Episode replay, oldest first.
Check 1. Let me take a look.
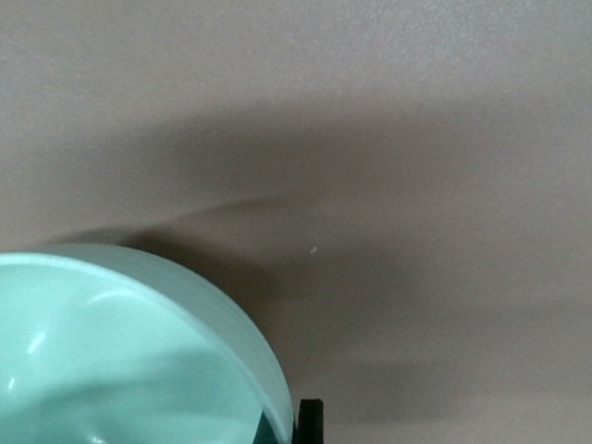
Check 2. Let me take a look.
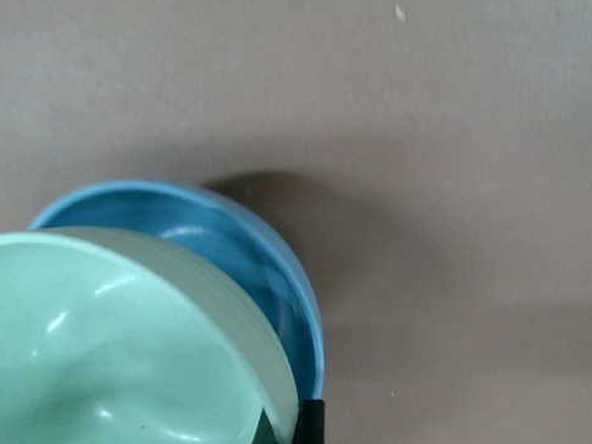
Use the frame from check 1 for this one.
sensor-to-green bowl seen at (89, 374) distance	17.5cm
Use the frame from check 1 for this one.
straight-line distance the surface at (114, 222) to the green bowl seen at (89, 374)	5.7cm
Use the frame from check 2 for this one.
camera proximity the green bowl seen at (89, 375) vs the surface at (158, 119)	the green bowl seen at (89, 375)
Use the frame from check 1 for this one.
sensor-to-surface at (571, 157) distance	14.2cm
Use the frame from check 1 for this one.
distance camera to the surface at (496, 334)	16.3cm
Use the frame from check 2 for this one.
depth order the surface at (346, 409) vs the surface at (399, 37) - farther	the surface at (346, 409)
